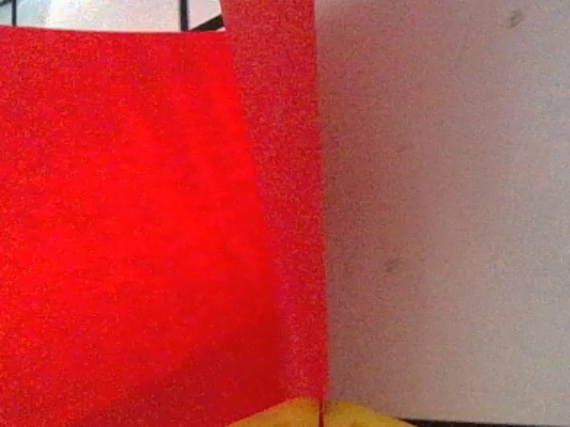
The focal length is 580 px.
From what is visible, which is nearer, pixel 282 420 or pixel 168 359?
pixel 282 420

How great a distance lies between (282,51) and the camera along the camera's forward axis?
0.112 metres

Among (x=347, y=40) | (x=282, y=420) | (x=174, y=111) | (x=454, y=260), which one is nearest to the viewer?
(x=282, y=420)

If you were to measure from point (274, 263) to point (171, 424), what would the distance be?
0.042 meters

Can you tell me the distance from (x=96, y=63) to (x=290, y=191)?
0.217ft

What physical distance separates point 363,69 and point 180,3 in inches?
2.73

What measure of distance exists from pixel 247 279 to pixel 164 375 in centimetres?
2.8

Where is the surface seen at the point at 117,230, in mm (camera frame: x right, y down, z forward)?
(-40, 4, 138)

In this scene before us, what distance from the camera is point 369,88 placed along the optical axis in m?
0.120

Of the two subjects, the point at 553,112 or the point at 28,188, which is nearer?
the point at 553,112

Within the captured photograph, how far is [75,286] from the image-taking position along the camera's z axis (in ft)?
0.439

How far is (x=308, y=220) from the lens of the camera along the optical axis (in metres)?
0.111

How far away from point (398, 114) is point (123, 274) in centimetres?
7.2

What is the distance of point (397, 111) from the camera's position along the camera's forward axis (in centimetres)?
11.5

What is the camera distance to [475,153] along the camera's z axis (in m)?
0.104

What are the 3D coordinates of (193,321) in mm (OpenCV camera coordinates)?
(-21, 25, 134)

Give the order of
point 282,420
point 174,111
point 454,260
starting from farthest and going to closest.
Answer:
point 174,111
point 454,260
point 282,420

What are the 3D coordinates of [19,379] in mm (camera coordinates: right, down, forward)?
(-57, 36, 126)

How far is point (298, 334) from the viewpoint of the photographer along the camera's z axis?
4.74 inches

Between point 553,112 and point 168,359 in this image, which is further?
point 168,359

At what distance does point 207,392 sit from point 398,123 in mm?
72

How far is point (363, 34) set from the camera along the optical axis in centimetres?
12.2

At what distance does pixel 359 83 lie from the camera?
0.401 feet
